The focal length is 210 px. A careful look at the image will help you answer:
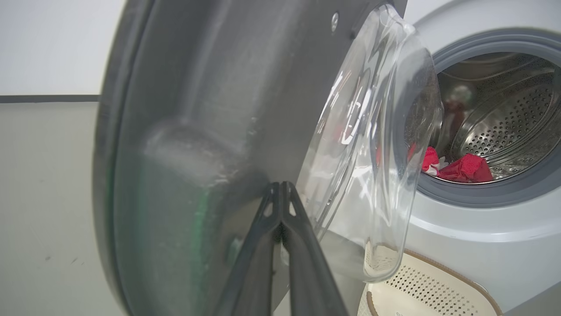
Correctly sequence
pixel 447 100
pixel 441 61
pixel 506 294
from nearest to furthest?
pixel 441 61 → pixel 506 294 → pixel 447 100

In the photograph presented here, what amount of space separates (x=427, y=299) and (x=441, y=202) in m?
0.303

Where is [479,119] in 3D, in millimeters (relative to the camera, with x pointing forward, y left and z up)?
(643, -622, 161)

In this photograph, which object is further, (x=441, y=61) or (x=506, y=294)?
(x=506, y=294)

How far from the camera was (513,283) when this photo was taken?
46.6cm

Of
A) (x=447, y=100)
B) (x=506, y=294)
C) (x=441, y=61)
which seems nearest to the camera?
(x=441, y=61)

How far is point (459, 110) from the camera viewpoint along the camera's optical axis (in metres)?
0.669

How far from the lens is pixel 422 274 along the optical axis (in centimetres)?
56.7

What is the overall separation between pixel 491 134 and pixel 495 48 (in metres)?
0.454

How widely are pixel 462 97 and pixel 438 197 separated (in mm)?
398

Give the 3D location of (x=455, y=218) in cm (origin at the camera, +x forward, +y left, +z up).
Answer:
(48.8, -41.0, -11.3)

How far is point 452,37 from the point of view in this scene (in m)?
0.349

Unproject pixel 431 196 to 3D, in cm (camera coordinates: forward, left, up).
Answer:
(49.2, -35.4, -6.0)

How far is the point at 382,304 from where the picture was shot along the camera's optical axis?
1.926 ft

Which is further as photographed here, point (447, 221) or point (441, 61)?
point (447, 221)

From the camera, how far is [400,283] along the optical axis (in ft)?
1.988

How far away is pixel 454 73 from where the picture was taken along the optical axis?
2.031 ft

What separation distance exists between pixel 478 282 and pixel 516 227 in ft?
0.595

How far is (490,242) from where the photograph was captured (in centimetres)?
45.3

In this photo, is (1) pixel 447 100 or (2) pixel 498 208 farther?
(1) pixel 447 100

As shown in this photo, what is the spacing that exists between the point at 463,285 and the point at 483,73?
1.928ft

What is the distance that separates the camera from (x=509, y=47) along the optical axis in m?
0.316

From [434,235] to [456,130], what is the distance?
402mm
